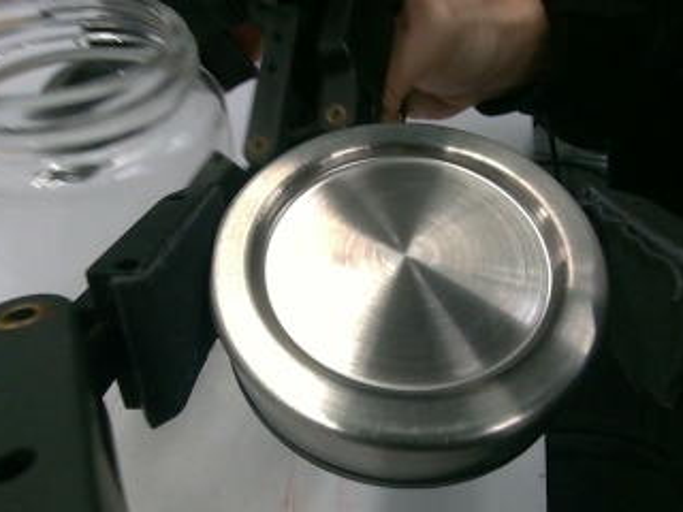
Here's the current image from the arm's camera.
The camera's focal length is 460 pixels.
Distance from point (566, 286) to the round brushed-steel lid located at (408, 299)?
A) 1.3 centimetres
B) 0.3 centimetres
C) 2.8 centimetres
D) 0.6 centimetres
C) 2.8 centimetres
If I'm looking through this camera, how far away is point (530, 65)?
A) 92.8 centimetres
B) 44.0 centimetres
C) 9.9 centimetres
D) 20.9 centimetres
D) 20.9 centimetres
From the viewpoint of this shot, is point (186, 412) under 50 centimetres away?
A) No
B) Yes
B) Yes
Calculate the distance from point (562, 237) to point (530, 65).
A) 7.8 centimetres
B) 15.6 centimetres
B) 15.6 centimetres
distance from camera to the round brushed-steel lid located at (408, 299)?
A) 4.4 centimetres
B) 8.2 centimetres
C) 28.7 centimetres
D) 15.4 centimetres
B) 8.2 centimetres
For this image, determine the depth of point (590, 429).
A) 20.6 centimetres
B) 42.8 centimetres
A) 20.6 centimetres
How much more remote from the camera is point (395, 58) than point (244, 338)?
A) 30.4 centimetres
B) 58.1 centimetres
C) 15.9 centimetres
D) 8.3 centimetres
D) 8.3 centimetres
